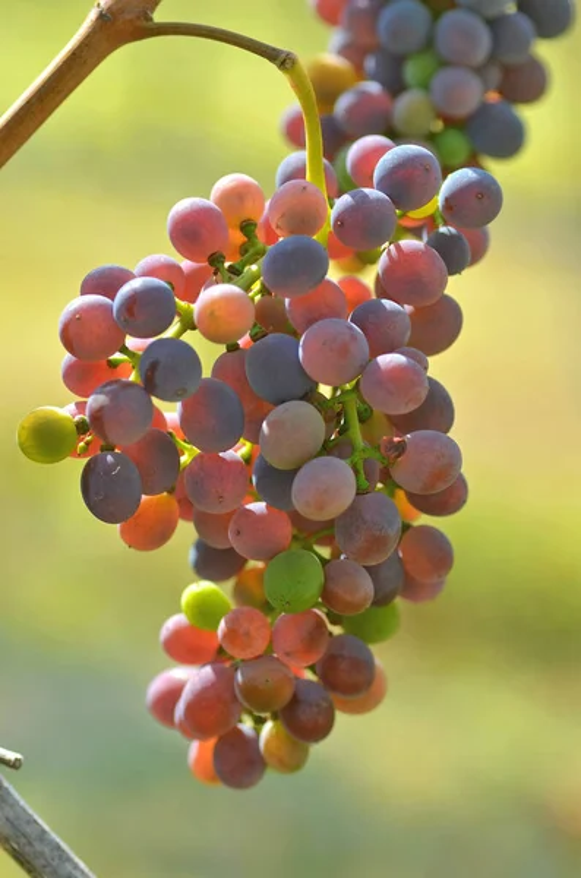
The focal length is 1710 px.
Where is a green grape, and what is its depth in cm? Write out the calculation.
Position in the image: (47, 435)
Opposite edges: (18, 445), (73, 426)
Size in pixels = sqrt((73 - 18)**2 + (445 - 426)**2) = 58 px
Real size ~ 1.2 cm
Distance from the camera = focal length * real size / size in pixels = 1710 * 1.2 / 58 = 35.4 cm
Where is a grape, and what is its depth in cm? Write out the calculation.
Position in the image: (208, 703)
Opposite edges: (199, 739), (220, 663)
Size in pixels = sqrt((220 - 199)**2 + (739 - 663)**2) = 79 px
Real size ~ 1.8 cm
Distance from the camera = focal length * real size / size in pixels = 1710 * 1.8 / 79 = 39.0 cm
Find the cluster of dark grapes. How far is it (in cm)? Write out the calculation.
Position in the image: (278, 435)
Opposite edges: (230, 786), (357, 141)
Size in pixels = sqrt((357 - 230)**2 + (786 - 141)**2) = 657 px
Real size ~ 14.2 cm
Distance from the camera = focal length * real size / size in pixels = 1710 * 14.2 / 657 = 37.0 cm
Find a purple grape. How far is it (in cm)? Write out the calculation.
Position in the image: (212, 416)
Opposite edges: (210, 378), (214, 451)
Size in pixels = sqrt((214 - 210)**2 + (451 - 378)**2) = 73 px
Real size ~ 1.5 cm
Distance from the camera = focal length * real size / size in pixels = 1710 * 1.5 / 73 = 35.1 cm
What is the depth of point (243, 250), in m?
0.383
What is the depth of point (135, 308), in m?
0.349
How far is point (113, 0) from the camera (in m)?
0.361
